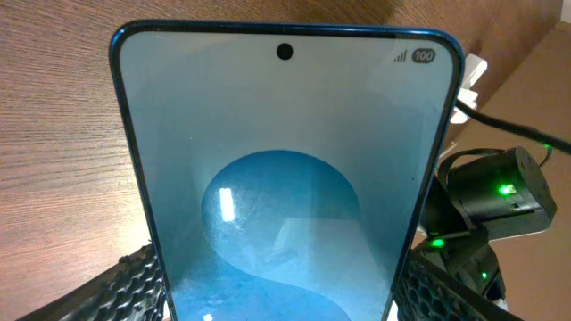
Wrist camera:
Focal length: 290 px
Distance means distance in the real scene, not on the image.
Q1. Compute the norm of the vector from the spot at pixel column 297, row 287 to the spot at pixel column 512, row 112.
A1. 35.9 in

Q2. Of the two, the spot at pixel column 467, row 92 and the spot at pixel column 512, row 112, which is closest to the camera?
A2. That's the spot at pixel column 467, row 92.

Q3. the depth at the spot at pixel column 467, row 127?
A3. 32.0 in from the camera.

Q4. how far is the spot at pixel column 227, row 145 from the spot at pixel column 322, row 216 in real life
A4. About 1.1 in.

Q5. Does the spot at pixel column 227, row 145 sit beyond the 1.7 in mark from the camera?
A5. Yes

Q6. For this image, determine the depth of the spot at pixel column 322, row 216.
A6. The depth is 2.8 in.

Q7. Camera distance of the spot at pixel column 297, row 287?
A7. 3.2 in.

